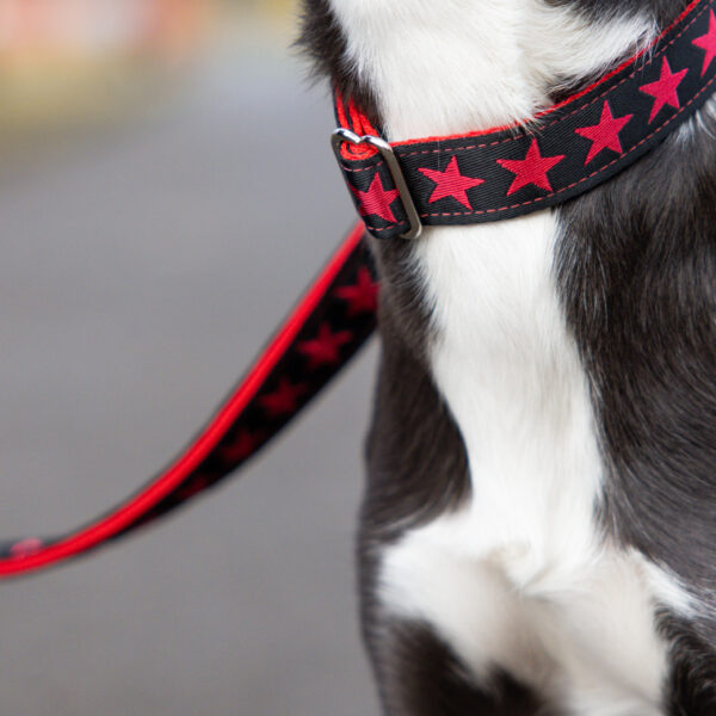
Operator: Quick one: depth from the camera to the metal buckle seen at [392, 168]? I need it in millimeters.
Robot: 693 millimeters or so.
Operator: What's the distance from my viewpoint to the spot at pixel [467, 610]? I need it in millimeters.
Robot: It's 781 millimeters away.
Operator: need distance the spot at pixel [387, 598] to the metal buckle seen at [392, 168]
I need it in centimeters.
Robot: About 20.4 centimeters, straight-line.
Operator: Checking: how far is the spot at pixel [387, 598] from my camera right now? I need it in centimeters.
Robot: The camera is 80.7 centimeters from the spot at pixel [387, 598].
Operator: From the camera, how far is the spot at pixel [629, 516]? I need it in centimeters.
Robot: The spot at pixel [629, 516] sits about 73.2 centimeters away.
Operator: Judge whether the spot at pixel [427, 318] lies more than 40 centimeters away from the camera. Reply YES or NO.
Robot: YES
